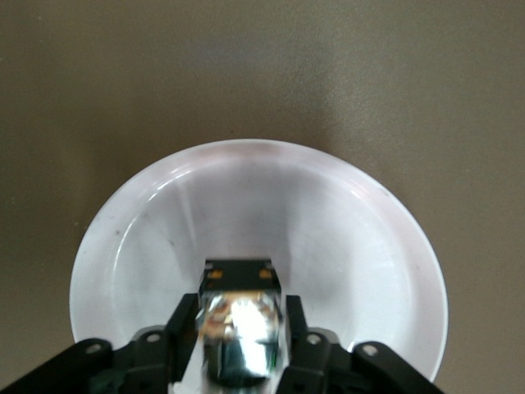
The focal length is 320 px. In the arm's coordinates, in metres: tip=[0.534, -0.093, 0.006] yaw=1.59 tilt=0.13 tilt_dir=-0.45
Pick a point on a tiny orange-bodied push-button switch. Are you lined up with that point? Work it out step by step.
Tiny orange-bodied push-button switch: at (239, 316)
Going straight down, the gripper lands at: (243, 313)
Offset right in the picture ≈ 0.003 m
Offset up in the picture ≈ 0.023 m
Picture right, in the arm's axes = (cos(yaw), sin(yaw)) = (cos(1.59), sin(1.59)) = (-0.019, 1.000)
Picture up, in the arm's axes = (-sin(yaw), cos(yaw)) = (-1.000, -0.019)
Move = offset right × picture right + offset up × picture up = 0.003 × (-0.019, 1.000) + 0.023 × (-1.000, -0.019) = (-0.023, 0.003) m
New position = tip + move = (0.534, -0.093) + (-0.023, 0.003) = (0.511, -0.090) m
Length of the move = √((-0.023)² + 0.003²) = 0.023 m
Lined up (within 0.02 m)? 0.023 ≥ 0.02, so no
